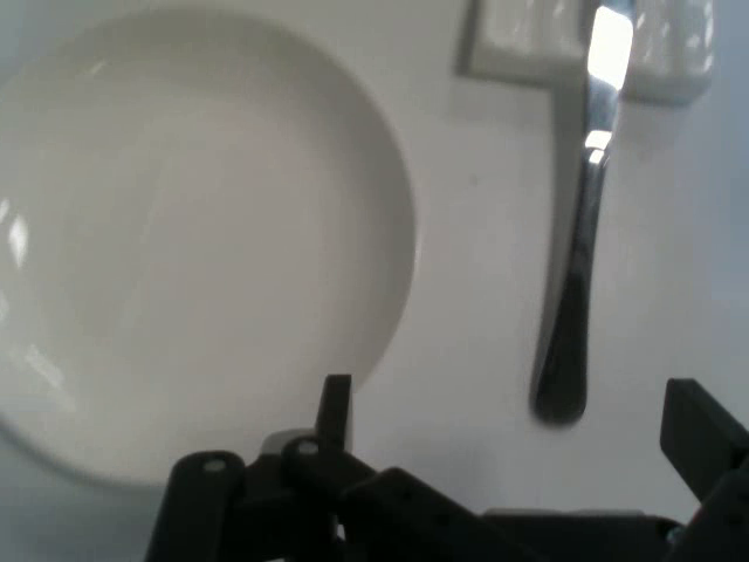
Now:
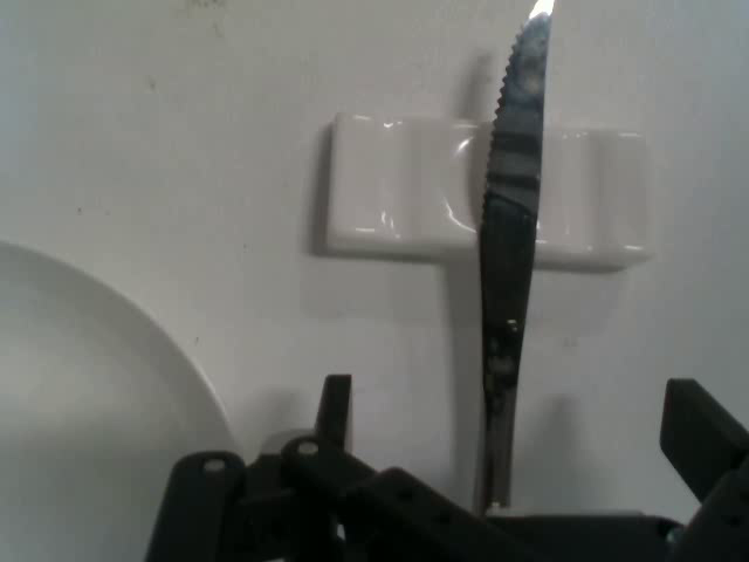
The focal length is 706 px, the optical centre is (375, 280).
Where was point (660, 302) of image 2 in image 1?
[717, 130]
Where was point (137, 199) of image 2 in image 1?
[336, 27]
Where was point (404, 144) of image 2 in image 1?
out of view
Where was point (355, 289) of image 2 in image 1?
[487, 102]
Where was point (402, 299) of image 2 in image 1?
[522, 111]
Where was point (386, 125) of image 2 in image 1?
out of view
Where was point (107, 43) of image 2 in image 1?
out of view
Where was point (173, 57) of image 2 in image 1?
out of view
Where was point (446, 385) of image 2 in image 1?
[552, 176]
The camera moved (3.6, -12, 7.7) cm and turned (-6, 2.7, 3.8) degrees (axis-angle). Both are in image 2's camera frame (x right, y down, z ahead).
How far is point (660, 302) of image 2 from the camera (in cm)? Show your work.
Same point in image 1: (717, 130)
Lens distortion: small
Without the rotation = (717, 130) rotated by (6, -2.7, -3.8) degrees = (673, 33)
Disparity in y = 33 - 302 = -269 px
Pixels from centre = 33 - 280 = -247 px
Depth = (focal length * move down - pixels from centre * move ahead) / disparity = (706 * (-12) - (-247) * 7.7) / (-269) = (-8472 - (-1901.9)) / (-269) = -6570.1 / (-269) = 24.4 cm
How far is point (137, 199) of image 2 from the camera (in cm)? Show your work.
Same point in image 1: (336, 27)
Lens distortion: small
Without the rotation = (336, 27) rotated by (6, -2.7, -3.8) degrees = (280, -57)
Disparity in y = -57 - 199 = -256 px
Pixels from centre = -57 - 280 = -337 px
Depth = (focal length * move down - pixels from centre * move ahead) / disparity = (706 * (-12) - (-337) * 7.7) / (-256) = (-8472 - (-2594.9)) / (-256) = -5877.1 / (-256) = 23.0 cm
